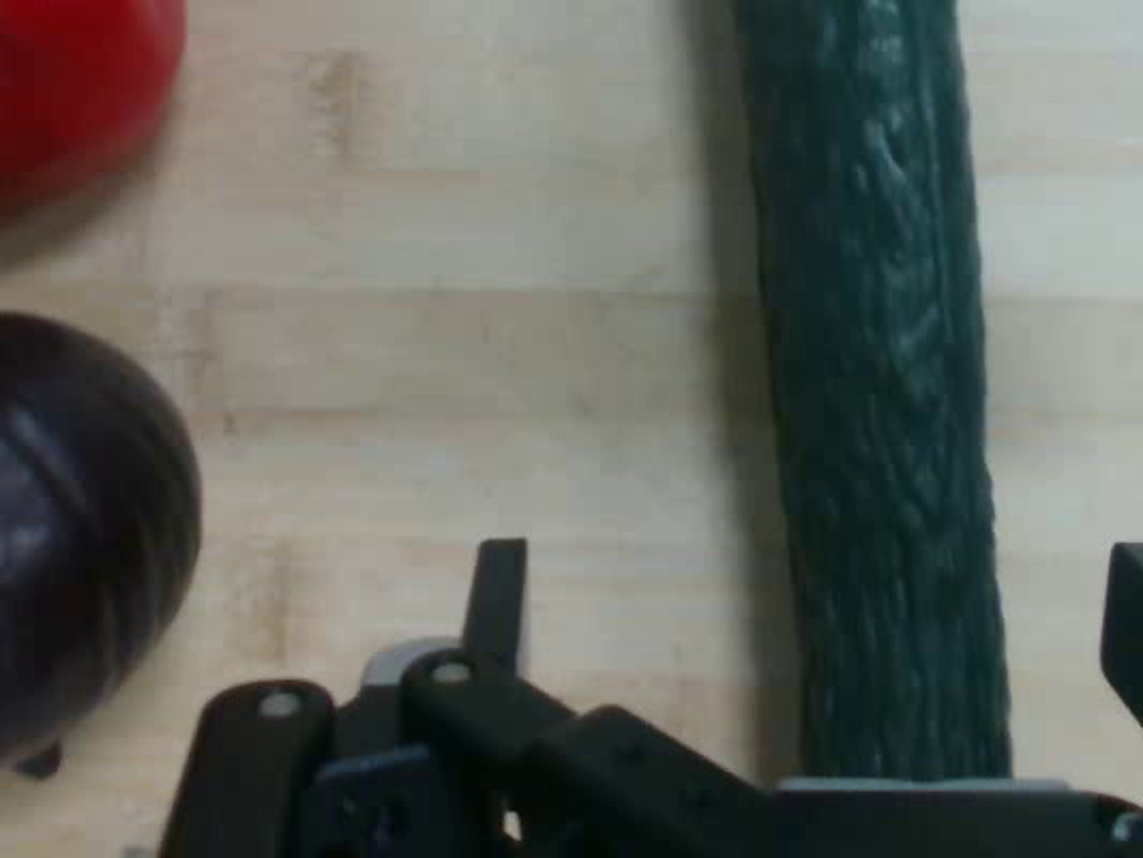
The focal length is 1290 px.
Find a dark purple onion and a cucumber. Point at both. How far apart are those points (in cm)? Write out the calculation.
Dark purple onion: pixel (22, 539), depth ≈ 18.2 cm
Cucumber: pixel (871, 258), depth ≈ 21.2 cm
Gap across the image ≈ 13.1 cm
Depth gap = 21.2 - 18.2 = 3.0 cm
Straight-line distance = sqrt(gap across the image^2 + depth gap^2) = sqrt(13.1^2 + 3.0^2) = 13.4 cm
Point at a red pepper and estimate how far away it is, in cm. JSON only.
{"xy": [22, 24], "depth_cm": 20.0}
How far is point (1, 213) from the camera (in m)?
0.26
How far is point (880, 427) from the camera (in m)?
0.21
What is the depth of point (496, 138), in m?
0.26
